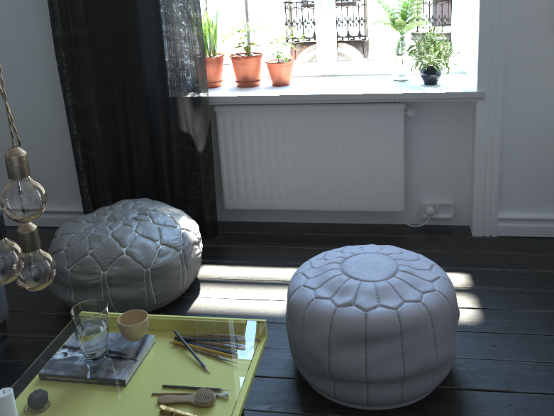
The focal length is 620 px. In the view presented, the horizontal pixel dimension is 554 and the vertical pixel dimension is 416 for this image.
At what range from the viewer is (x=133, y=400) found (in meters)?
11.1

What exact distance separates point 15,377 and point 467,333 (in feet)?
5.63

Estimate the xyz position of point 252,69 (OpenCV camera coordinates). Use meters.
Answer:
(-0.14, -0.75, 3.34)

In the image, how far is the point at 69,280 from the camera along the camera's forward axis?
2.65 m

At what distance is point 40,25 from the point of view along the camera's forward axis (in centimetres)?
329

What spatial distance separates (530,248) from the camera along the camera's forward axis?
309 cm

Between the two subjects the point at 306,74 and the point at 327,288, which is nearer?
the point at 327,288

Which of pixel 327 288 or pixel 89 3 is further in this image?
pixel 89 3

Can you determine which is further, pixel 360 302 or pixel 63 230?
pixel 63 230

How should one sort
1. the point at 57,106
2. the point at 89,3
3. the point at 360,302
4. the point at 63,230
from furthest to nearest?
the point at 57,106
the point at 89,3
the point at 63,230
the point at 360,302

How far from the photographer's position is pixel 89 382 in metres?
11.4

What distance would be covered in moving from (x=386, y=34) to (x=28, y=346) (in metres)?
2.37

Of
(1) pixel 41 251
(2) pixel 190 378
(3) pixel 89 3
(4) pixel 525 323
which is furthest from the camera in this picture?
(2) pixel 190 378

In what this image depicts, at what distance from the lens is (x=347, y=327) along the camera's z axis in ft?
6.55

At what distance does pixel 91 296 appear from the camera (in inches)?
104

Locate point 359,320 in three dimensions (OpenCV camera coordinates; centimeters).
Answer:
(26, 35, 199)

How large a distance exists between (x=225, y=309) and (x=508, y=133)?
1.61 meters

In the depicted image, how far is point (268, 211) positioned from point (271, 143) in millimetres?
445

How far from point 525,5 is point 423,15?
66 centimetres

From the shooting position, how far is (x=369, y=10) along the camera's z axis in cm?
341

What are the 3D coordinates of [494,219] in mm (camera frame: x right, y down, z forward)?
(1117, 56, 3203)

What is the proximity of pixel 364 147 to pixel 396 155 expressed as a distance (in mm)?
170

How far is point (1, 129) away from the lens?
3.57m
